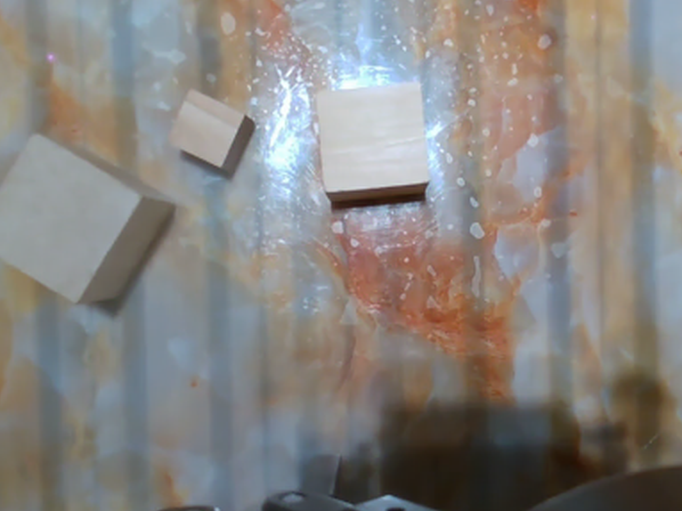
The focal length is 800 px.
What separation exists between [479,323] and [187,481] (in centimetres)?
17.8

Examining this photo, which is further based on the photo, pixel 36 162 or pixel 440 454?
pixel 440 454

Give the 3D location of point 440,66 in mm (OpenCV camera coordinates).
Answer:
(53, -100, 426)

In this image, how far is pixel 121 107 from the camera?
0.434m

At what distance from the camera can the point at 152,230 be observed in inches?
16.49

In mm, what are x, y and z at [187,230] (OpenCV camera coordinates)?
(-81, -13, 433)

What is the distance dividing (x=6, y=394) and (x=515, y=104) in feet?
1.022

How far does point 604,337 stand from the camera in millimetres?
423

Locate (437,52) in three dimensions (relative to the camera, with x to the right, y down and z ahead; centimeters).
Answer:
(5.1, -10.7, 42.6)

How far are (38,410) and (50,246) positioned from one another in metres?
0.111

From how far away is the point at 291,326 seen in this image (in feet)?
1.413

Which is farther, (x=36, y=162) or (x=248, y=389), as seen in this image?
(x=248, y=389)

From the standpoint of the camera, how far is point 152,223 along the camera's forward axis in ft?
1.353

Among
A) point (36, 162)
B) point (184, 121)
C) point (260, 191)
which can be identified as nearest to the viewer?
point (36, 162)

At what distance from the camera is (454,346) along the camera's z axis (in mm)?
426

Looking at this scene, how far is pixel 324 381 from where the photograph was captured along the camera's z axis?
1.411 feet

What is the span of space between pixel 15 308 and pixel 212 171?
12.8 centimetres

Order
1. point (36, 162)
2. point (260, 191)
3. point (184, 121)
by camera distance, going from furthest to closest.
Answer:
point (260, 191) > point (184, 121) > point (36, 162)

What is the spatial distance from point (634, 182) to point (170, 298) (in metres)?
0.254

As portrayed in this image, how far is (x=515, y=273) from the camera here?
42.5 centimetres

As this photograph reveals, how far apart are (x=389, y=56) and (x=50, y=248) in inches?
7.68

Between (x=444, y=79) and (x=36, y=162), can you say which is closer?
(x=36, y=162)

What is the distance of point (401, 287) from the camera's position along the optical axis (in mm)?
428
